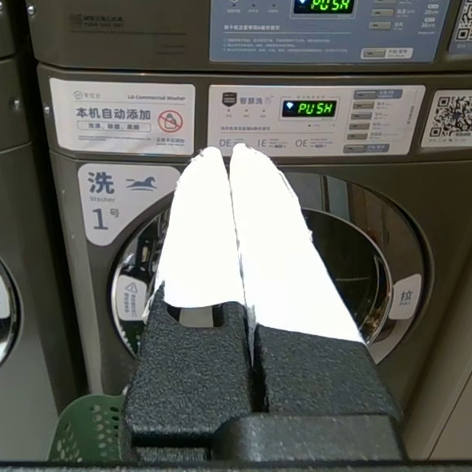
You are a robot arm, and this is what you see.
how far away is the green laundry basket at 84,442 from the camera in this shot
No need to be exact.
approx. 42 in
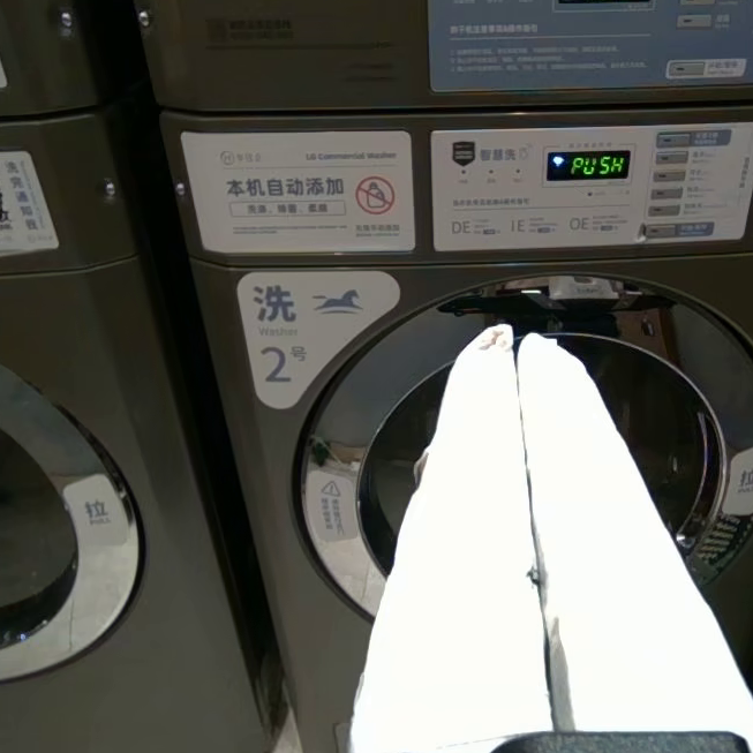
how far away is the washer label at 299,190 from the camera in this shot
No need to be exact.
approx. 25 in
